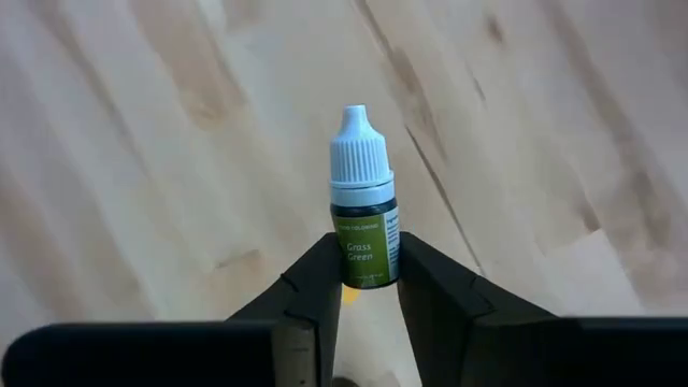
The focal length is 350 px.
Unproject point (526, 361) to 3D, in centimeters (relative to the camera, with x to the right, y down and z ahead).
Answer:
(2.3, 2.1, 4.4)

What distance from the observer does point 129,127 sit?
0.816ft

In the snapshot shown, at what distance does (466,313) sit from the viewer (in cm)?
6.0

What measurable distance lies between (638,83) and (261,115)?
257 millimetres

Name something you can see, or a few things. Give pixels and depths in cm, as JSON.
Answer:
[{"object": "small dropper bottle", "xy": [362, 204], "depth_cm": 9.0}]

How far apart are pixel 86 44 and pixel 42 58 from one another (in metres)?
0.034

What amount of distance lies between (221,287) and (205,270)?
0.056ft

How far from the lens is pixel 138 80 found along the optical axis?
9.72 inches

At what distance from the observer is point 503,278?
0.243 meters

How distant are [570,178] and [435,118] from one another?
101mm

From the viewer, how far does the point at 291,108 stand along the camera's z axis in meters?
0.244

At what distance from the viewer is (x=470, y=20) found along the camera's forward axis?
0.237 m

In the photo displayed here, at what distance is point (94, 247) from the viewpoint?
0.253 meters

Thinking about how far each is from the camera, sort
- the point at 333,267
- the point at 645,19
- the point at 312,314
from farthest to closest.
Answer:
1. the point at 645,19
2. the point at 333,267
3. the point at 312,314

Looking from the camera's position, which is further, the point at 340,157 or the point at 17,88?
the point at 17,88

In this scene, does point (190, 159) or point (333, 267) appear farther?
point (190, 159)

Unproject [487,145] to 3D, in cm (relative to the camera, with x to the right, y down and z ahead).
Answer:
(10.0, -3.2, 24.0)

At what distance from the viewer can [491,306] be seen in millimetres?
62
